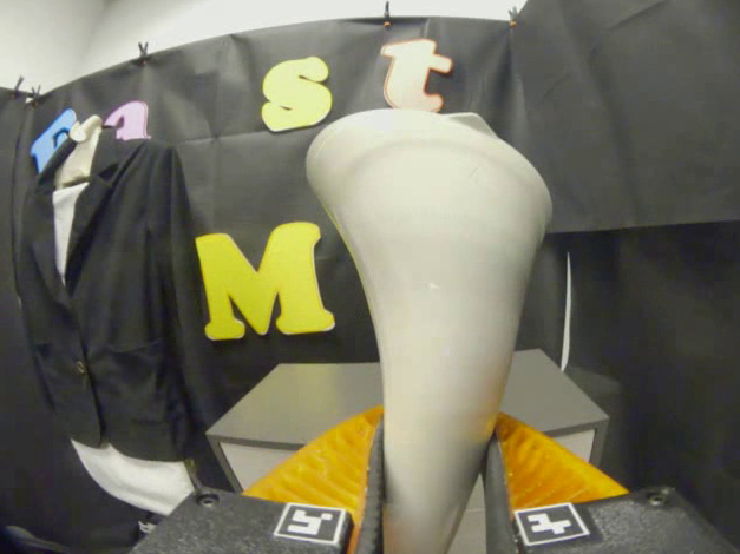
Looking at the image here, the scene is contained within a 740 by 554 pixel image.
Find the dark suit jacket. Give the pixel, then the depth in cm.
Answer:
(118, 299), 51.6 cm

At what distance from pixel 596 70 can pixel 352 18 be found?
0.761 m

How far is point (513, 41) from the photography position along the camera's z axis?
816 mm

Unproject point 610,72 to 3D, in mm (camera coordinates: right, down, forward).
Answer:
(389, -401, 455)

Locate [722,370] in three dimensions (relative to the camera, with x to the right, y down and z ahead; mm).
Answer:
(481, 167, 343)

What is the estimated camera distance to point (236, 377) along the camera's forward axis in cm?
101.3

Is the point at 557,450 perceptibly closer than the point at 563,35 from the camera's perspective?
Yes

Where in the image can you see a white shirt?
(130, 476)

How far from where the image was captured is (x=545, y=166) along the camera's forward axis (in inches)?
31.54

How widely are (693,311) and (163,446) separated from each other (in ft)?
2.913

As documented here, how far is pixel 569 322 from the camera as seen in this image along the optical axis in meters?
0.911

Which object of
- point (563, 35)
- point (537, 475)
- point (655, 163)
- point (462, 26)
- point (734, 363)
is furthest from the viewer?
point (462, 26)

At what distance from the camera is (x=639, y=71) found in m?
0.383

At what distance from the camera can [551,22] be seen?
1.938 ft

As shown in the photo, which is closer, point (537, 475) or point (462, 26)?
point (537, 475)

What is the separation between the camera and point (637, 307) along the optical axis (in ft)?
1.880

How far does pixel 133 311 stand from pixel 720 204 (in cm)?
84.4

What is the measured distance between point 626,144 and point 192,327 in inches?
31.05

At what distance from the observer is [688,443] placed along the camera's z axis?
394mm
